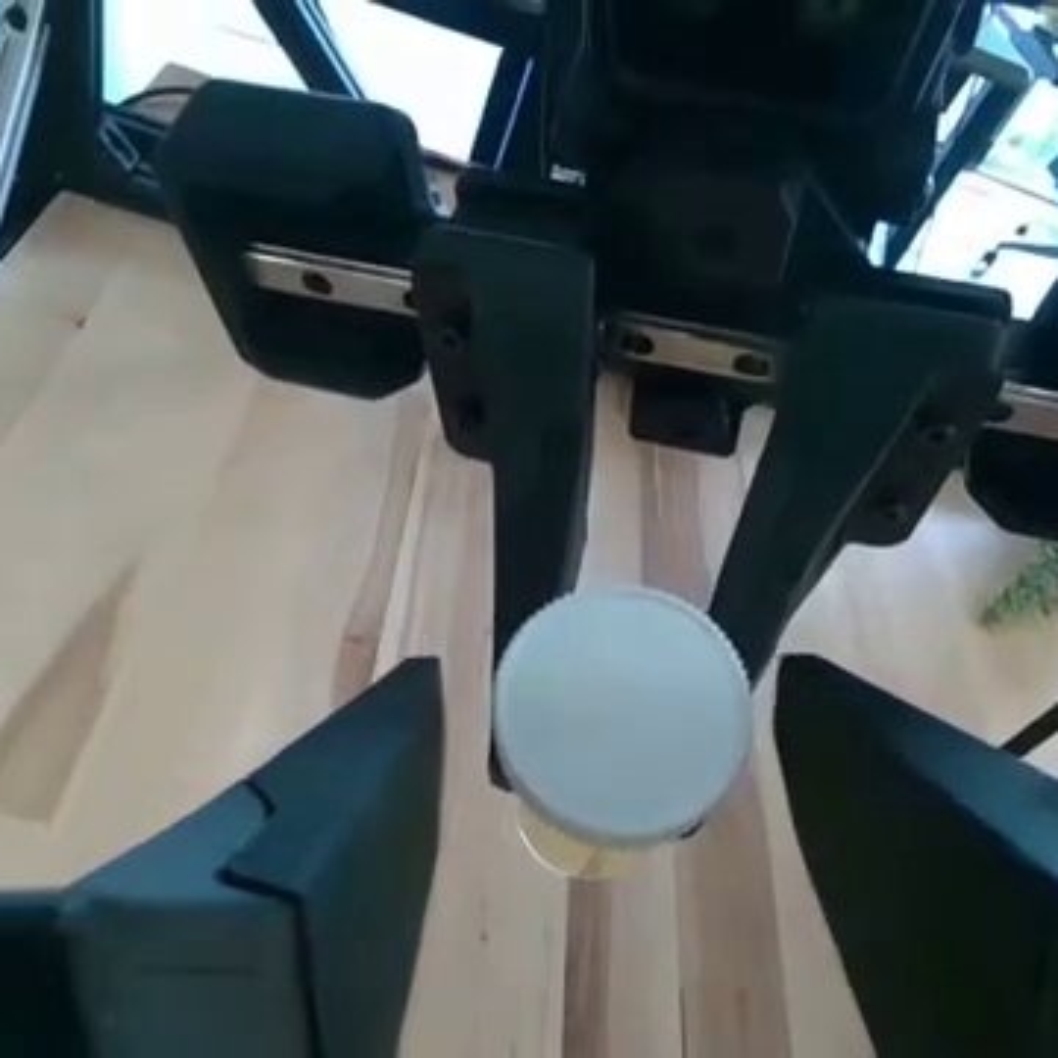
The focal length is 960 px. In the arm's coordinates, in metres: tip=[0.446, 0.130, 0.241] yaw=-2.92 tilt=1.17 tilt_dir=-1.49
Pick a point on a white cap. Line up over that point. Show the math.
White cap: at (621, 706)
Where the gripper would land: (629, 692)
Gap right in the image ≈ -0.004 m
Gap up in the image ≈ -0.008 m
Image right, in the arm's axes = (cos(yaw), sin(yaw)) = (cos(-2.92), sin(-2.92)) = (-0.976, -0.220)
Image up, in the arm's axes = (-sin(yaw), cos(yaw)) = (0.220, -0.976)
Move = gap right × image right + gap up × image up = -0.004 × (-0.976, -0.220) + (-0.008) × (0.220, -0.976) = (0.002, 0.009) m
Goal = tip + move = (0.446, 0.130) + (0.002, 0.009) = (0.448, 0.139) m
Distance to move = √(0.002² + 0.009²) = 0.009 m
Lined up to begin with (within 0.02 m)? 0.009 < 0.02, so yes
